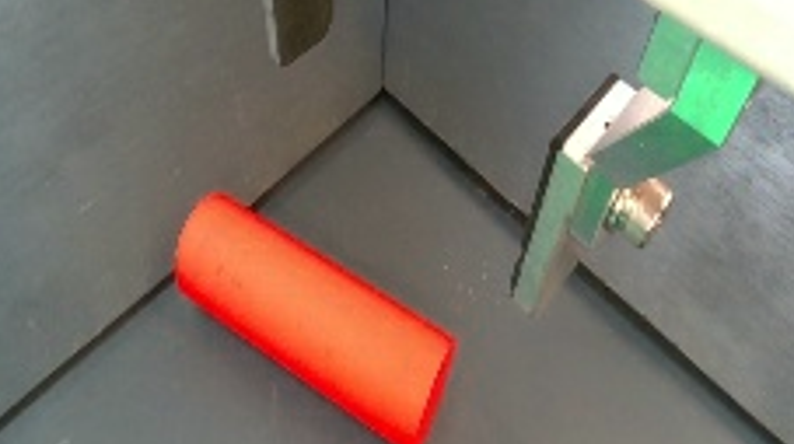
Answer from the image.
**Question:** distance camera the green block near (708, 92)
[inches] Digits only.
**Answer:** 3.5

